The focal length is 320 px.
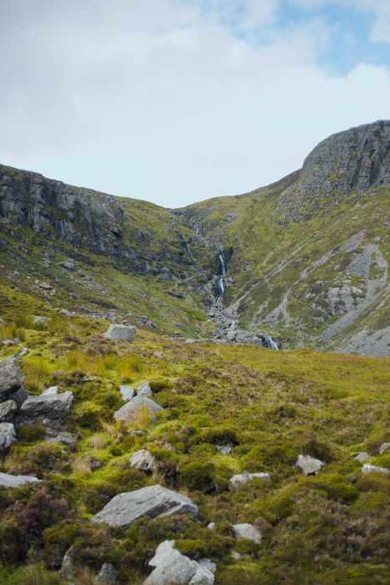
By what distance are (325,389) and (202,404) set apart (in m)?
9.95

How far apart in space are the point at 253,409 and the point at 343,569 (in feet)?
35.2

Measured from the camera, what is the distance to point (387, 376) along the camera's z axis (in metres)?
28.8

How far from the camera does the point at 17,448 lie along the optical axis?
11264 mm

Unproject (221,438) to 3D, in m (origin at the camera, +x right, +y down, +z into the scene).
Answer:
(1.18, 6.53, 14.19)

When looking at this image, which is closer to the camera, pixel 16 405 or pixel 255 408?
pixel 16 405

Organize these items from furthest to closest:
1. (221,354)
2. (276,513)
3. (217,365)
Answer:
(221,354)
(217,365)
(276,513)

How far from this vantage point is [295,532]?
28.5 ft

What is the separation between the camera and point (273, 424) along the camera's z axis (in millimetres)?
16251

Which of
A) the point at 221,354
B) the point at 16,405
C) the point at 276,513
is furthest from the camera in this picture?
the point at 221,354

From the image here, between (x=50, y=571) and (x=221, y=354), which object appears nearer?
(x=50, y=571)

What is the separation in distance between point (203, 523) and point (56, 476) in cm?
494

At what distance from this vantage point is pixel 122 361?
21.9 m

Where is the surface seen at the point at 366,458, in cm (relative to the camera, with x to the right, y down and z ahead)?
(685, 670, 1283)

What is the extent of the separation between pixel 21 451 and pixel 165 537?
615 cm

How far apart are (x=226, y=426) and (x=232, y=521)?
5626 mm

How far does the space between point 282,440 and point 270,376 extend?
11.3 metres

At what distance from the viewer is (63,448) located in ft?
39.8

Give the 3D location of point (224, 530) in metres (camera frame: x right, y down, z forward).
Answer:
(0.84, 6.74, 9.02)

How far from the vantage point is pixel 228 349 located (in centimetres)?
4159

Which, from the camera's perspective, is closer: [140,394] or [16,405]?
[16,405]

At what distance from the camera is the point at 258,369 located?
2788 centimetres

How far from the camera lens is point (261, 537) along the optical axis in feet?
29.0
